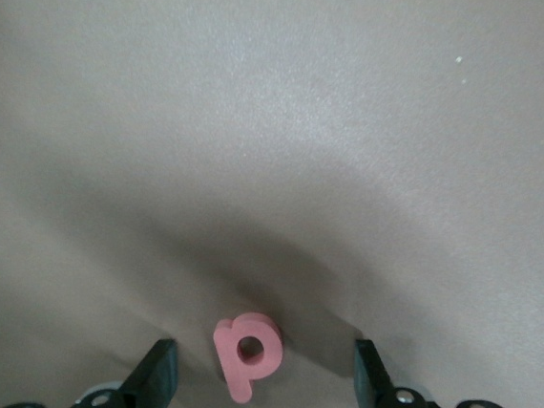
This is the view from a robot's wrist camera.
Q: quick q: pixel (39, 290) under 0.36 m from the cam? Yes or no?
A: Yes
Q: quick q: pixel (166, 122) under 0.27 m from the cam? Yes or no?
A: Yes
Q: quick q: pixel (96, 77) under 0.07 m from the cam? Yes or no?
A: No
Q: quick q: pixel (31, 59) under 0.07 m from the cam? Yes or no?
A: No
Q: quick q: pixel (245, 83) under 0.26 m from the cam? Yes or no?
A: Yes
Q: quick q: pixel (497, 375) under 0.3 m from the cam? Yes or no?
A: Yes
